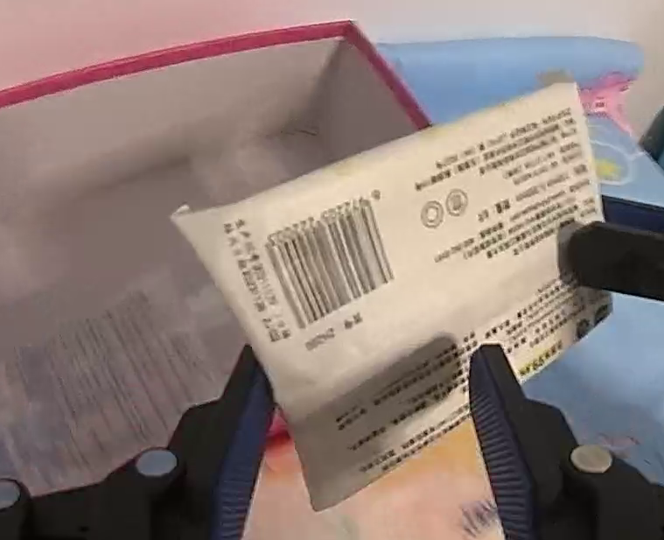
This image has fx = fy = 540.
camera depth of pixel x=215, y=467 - 82mm
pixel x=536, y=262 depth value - 132mm
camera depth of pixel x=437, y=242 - 119mm
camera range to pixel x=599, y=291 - 145mm
